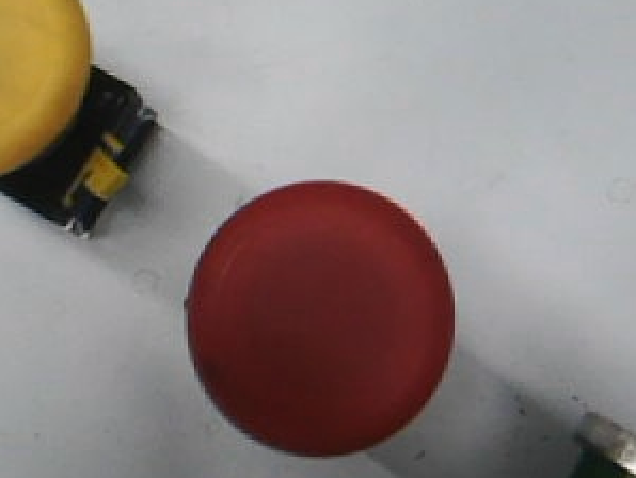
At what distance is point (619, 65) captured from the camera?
23.1cm

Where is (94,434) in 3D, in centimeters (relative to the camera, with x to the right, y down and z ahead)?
(-4.5, 3.9, 22.0)

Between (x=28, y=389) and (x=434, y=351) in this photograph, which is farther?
(x=28, y=389)

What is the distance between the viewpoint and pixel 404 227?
5.99 inches

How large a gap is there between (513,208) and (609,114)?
0.031m

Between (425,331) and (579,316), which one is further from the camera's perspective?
(579,316)

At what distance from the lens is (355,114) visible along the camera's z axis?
0.229 m

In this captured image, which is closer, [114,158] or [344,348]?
[344,348]

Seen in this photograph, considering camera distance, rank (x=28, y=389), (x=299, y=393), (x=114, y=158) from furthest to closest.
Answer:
1. (x=28, y=389)
2. (x=114, y=158)
3. (x=299, y=393)

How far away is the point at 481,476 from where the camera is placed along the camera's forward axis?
8.62 inches

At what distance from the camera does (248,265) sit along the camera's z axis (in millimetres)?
150

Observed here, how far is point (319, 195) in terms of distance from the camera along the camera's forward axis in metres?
0.153

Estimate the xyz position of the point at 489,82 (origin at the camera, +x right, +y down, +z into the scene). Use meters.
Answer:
(0.038, -0.035, 0.230)

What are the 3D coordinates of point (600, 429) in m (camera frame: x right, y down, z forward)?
(0.042, 0.028, 0.160)

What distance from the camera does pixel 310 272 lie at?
15.0 cm

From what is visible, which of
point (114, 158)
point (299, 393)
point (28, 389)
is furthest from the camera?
point (28, 389)

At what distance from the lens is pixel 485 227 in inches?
8.90

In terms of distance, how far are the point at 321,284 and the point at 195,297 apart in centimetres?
1.8

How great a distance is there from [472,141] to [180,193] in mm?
65

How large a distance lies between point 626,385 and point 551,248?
0.032m

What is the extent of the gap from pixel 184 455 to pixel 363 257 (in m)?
0.087

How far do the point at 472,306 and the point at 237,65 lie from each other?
0.073 meters

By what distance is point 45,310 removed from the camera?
223mm
